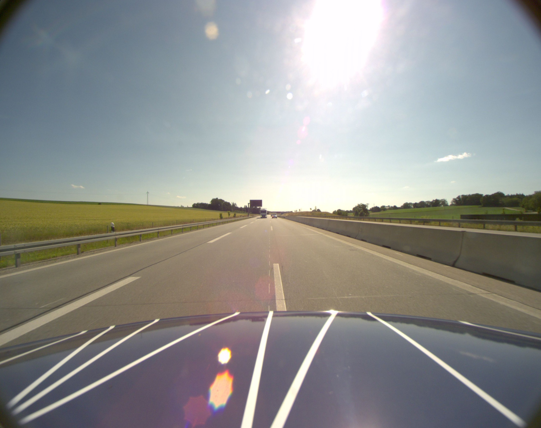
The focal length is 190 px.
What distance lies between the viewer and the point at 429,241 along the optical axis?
626 centimetres

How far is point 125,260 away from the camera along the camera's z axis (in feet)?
24.1

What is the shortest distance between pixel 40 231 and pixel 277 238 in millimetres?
26298

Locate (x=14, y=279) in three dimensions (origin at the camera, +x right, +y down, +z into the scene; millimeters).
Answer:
(-7404, 1833, 5471)

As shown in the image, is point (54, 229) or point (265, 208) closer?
point (54, 229)

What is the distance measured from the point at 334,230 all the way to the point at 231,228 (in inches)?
511

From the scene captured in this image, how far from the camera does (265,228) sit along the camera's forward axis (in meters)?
21.6

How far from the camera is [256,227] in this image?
928 inches

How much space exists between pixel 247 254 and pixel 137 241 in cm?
1073

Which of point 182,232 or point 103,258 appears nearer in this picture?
point 103,258

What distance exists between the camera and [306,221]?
1107 inches

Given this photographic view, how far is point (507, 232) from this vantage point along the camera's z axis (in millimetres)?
13481

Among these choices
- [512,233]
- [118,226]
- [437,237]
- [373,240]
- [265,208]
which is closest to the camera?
[437,237]

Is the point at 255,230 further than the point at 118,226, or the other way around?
the point at 118,226

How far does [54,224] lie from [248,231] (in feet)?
83.7

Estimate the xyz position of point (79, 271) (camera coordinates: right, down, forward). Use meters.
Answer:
(-6.18, 1.78, 6.11)

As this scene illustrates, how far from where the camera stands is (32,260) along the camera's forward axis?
8.04 metres

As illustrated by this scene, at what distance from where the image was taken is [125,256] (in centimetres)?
828

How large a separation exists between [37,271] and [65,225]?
2604 centimetres

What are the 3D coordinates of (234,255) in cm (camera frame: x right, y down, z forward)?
(-152, 161, 779)

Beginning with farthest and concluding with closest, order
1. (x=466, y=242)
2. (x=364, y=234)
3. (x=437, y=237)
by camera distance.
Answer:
(x=364, y=234), (x=437, y=237), (x=466, y=242)

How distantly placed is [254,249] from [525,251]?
811 cm

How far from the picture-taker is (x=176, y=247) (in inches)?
406
